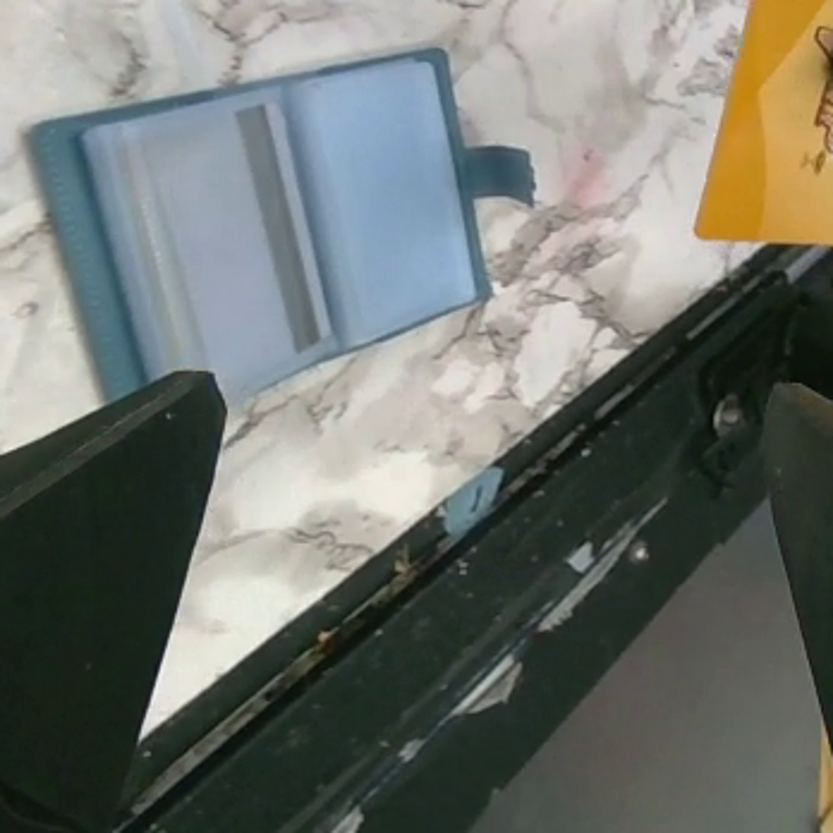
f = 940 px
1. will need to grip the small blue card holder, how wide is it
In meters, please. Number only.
0.100
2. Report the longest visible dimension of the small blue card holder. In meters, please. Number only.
0.169
